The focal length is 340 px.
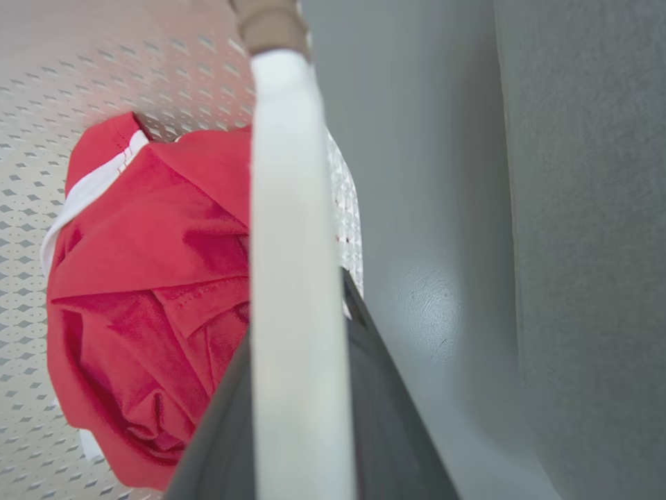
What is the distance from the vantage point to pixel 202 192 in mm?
144

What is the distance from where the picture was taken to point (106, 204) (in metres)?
0.15

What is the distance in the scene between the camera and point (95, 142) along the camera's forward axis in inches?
6.91

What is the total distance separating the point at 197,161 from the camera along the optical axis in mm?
144

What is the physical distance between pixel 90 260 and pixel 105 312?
0.02m

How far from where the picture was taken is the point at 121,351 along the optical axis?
0.14 meters

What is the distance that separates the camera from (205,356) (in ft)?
0.45

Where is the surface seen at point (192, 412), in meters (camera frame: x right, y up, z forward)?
(-0.059, -0.069, 0.138)

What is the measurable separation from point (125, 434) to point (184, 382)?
4.6 centimetres

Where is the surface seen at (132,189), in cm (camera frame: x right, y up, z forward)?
(-9.5, 2.9, 15.2)

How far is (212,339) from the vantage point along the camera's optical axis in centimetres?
13.9

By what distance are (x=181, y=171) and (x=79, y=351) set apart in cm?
9.9

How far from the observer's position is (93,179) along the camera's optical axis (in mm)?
169

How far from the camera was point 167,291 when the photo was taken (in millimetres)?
137

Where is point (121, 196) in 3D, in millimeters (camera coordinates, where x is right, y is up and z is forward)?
(-101, 26, 152)
